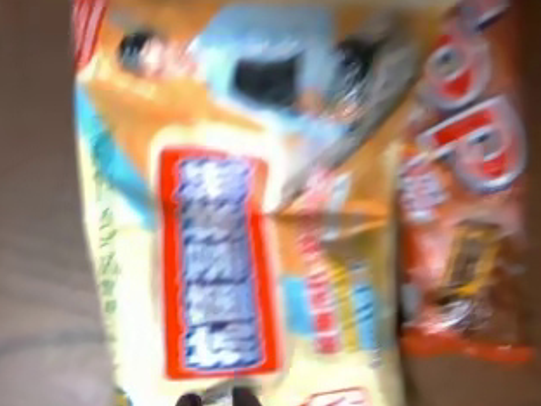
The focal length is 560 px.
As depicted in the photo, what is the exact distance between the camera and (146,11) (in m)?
0.195

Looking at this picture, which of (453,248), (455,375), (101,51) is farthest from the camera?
(455,375)

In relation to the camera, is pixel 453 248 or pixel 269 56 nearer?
pixel 269 56

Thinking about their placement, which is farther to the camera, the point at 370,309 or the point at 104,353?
the point at 104,353

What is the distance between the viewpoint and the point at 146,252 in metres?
0.199

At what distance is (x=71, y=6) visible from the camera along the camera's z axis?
0.219 metres

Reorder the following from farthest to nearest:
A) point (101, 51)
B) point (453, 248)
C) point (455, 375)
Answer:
point (455, 375)
point (453, 248)
point (101, 51)

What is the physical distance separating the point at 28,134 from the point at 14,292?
2.71 inches

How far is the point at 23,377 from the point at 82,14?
0.516ft

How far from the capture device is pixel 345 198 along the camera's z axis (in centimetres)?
21.0

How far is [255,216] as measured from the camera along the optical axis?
204 millimetres

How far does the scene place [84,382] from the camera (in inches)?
9.44

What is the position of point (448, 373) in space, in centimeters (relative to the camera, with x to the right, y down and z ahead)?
(7.6, 7.4, 24.9)

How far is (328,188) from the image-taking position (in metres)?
0.208

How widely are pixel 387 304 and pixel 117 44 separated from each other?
136mm

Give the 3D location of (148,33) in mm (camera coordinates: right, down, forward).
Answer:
(-42, -58, 193)

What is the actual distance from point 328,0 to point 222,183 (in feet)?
0.242

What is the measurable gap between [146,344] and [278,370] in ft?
0.161

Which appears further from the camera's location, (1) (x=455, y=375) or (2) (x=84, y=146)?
(1) (x=455, y=375)

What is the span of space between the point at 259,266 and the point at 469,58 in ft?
0.343

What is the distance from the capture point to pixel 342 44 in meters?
0.203

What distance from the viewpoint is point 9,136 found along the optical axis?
22.4 centimetres

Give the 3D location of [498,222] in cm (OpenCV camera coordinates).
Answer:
(8.4, 0.8, 22.0)
